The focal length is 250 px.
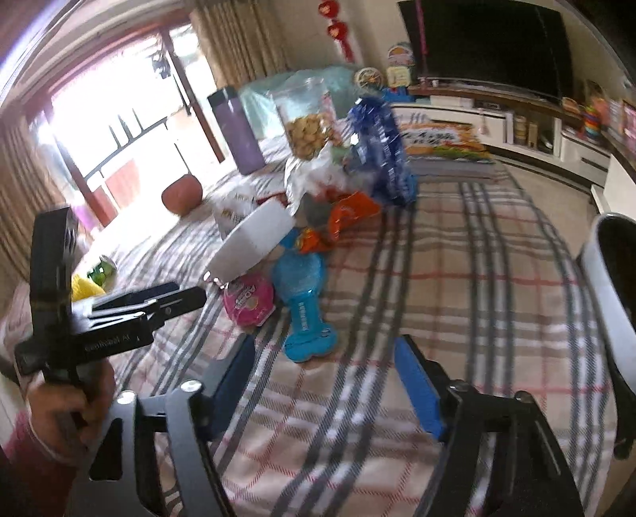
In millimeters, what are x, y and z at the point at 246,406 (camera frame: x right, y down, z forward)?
(-49, 86, 135)

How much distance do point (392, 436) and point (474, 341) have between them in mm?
73

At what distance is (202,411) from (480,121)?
1.75 metres

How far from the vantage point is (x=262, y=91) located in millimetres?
1639

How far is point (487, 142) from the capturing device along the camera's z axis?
1134 mm

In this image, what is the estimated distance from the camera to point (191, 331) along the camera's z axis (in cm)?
19.7

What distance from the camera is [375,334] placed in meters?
0.14

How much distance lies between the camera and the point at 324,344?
147mm

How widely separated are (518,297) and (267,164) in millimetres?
476

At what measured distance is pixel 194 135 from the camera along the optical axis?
2650 mm

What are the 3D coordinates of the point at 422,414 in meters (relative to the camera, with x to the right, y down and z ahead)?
(0.036, 0.051, 0.072)

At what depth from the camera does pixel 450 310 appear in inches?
5.53

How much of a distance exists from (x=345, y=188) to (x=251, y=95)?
2196mm

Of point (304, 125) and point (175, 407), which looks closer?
point (175, 407)

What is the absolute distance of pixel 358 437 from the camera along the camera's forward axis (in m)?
0.10

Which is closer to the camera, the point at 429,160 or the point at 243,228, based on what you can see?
the point at 243,228

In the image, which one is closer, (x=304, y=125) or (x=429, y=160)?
(x=429, y=160)

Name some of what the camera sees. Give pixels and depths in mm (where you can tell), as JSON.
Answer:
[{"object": "pink wrapper", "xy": [249, 298], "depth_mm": 187}, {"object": "light-blue wrapper", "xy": [304, 302], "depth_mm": 167}, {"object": "dark blue snack bag", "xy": [382, 147], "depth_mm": 173}, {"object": "white foam block", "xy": [254, 243], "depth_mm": 163}, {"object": "orange wrapper", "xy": [350, 215], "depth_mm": 198}, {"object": "white bin", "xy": [608, 302]}]
